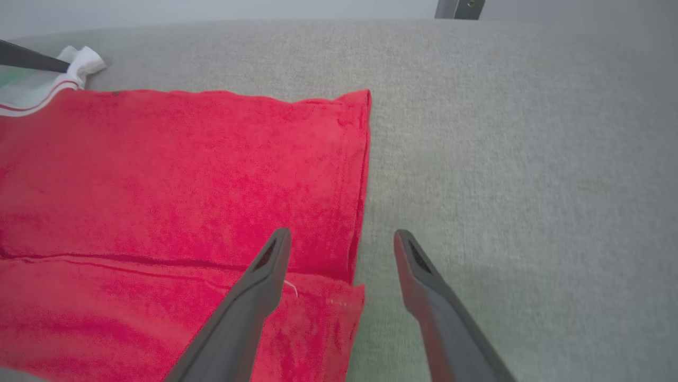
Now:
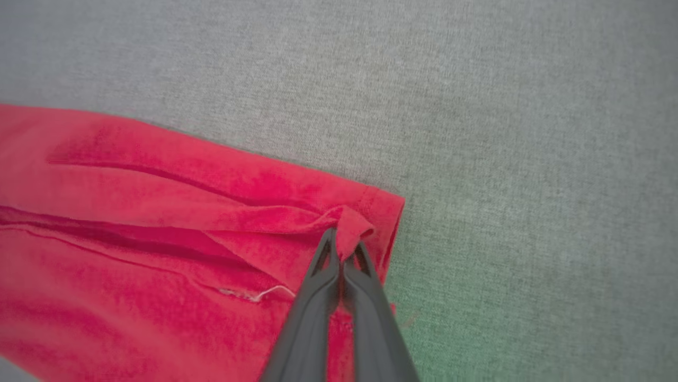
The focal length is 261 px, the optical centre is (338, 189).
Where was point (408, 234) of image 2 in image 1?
[372, 233]
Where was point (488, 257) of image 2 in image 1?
[431, 243]
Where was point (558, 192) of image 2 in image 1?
[475, 192]
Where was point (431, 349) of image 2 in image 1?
[398, 315]
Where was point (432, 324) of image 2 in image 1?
[396, 296]
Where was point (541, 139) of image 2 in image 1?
[459, 157]
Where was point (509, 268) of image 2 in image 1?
[447, 249]
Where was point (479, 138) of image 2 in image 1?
[416, 161]
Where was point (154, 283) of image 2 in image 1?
[184, 288]
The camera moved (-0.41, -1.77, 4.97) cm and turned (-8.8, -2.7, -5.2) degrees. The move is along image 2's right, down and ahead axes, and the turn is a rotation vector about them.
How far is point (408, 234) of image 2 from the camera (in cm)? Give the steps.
Same point in image 1: (372, 233)
Lens distortion: small
Without the rotation = (372, 233) rotated by (8.8, 2.7, 5.2) degrees = (382, 196)
Disparity in y = 196 - 234 = -38 px
Pixels from centre = 196 - 189 = 7 px
Depth = (focal length * move down - pixels from centre * move ahead) / disparity = (261 * (-1.77) - 7 * 4.97) / (-38) = (-461.97 - 34.79) / (-38) = -496.76 / (-38) = 13.1 cm
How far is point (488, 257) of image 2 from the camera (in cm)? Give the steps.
Same point in image 1: (431, 243)
Lens distortion: small
Without the rotation = (431, 243) rotated by (8.8, 2.7, 5.2) degrees = (439, 211)
Disparity in x = 439 - 488 = -49 px
Pixels from centre = 439 - 338 = 101 px
Depth = (focal length * move right - pixels from centre * move ahead) / disparity = (261 * (-0.41) - 101 * 4.97) / (-49) = (-107.01 - 501.97) / (-49) = -608.98 / (-49) = 12.4 cm
